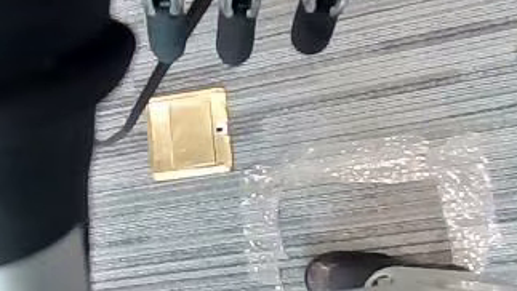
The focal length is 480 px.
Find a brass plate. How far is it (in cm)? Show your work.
Location: (188, 123)
Endpoints: (184, 92), (193, 177)
Size in pixels = sqrt((193 - 184)^2 + (177 - 92)^2) = 85 px
Physical size: about 11.2 cm
Depth = focal length * physical size / size in pixels = 480 * 11.2 / 85 = 63.2 cm
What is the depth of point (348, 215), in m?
0.583
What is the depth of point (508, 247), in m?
0.547
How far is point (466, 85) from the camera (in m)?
0.566
